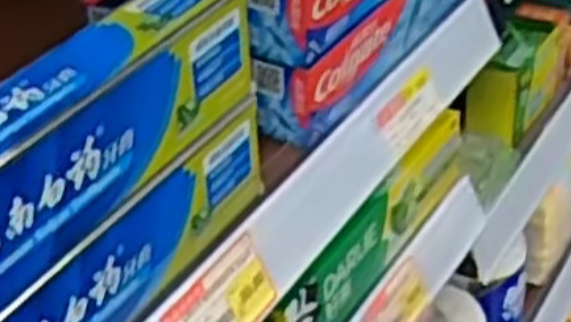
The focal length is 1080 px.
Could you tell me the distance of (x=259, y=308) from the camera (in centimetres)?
50.8

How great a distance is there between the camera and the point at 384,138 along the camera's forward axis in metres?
0.60

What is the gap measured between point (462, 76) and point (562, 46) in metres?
0.37

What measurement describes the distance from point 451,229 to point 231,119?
1.079 feet

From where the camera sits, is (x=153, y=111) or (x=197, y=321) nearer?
(x=153, y=111)

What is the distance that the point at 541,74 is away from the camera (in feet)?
3.13

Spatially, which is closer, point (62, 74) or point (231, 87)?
point (62, 74)

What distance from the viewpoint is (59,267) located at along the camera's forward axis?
0.40 meters

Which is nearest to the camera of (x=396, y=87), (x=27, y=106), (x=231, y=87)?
(x=27, y=106)

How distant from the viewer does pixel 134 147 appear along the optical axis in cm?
42.2

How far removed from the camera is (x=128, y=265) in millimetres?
440

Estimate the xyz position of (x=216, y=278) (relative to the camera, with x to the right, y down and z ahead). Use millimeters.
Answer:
(-31, 53, 487)

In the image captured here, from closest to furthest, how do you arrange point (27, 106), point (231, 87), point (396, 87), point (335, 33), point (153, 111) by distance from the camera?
point (27, 106), point (153, 111), point (231, 87), point (335, 33), point (396, 87)

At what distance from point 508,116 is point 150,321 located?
1.732 ft

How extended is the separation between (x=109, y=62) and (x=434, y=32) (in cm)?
29.8

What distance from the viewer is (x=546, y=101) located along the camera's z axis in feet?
3.21

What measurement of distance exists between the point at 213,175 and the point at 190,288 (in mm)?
50

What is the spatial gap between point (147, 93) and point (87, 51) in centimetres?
2.8

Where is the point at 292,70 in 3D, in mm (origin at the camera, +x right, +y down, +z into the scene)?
(4, -45, 532)

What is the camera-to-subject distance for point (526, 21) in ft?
3.12

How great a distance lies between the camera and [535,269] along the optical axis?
1195 millimetres

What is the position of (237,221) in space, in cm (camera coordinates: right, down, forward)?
(-2.2, 2.8, 50.1)
